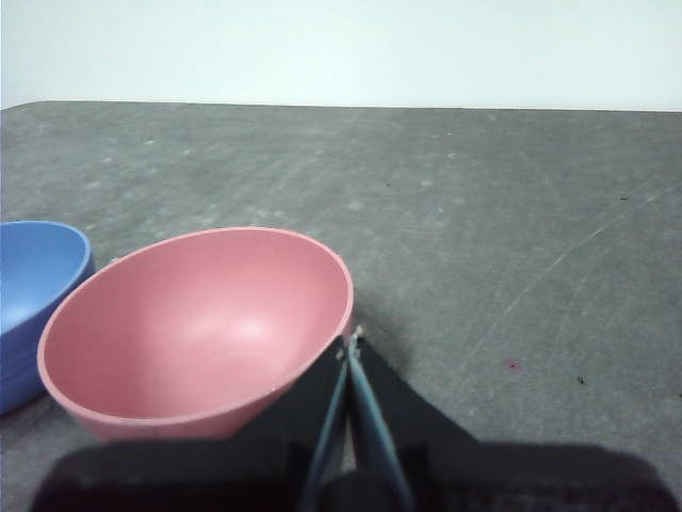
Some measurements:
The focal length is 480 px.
- Estimate the true distance between the surface at (474,229) and the surface at (13,60).
- 95.8 cm
- Is it the case that the surface at (291,322) lies farther from the camera than the surface at (590,21)? Answer yes or no.
- no
- Estimate the distance from the camera to the surface at (474,229).
- 42.8 cm
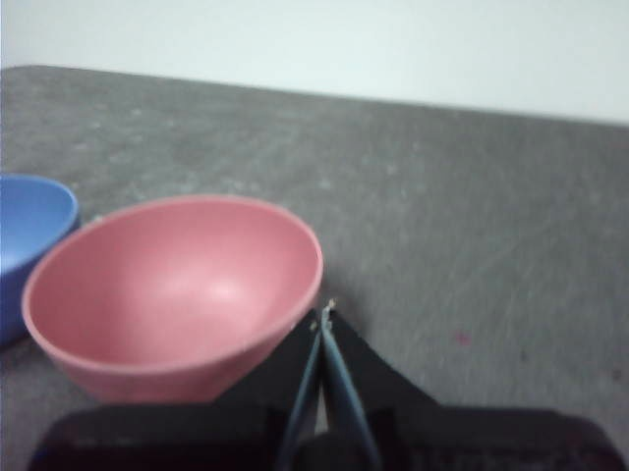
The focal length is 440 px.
- Estimate the true distance between the surface at (479,398) and the surface at (209,76).
- 75.9 cm
- Is it the case that the surface at (596,199) lies farther from the camera than the surface at (209,76)? Answer yes or no.
- no
- Estimate the distance from the camera to the surface at (255,235).
- 30.0 cm
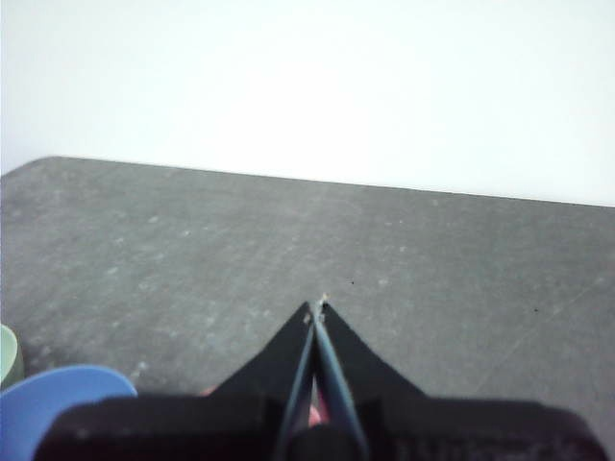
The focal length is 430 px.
- Estimate the true distance between the surface at (36,414) and the surface at (91,206).
- 47.4 cm
- Is it the case that the surface at (356,14) lies farther from the camera than the surface at (551,385)? Answer yes or no.
- yes
- Estimate the distance from the camera to the surface at (342,64).
- 72.8 cm
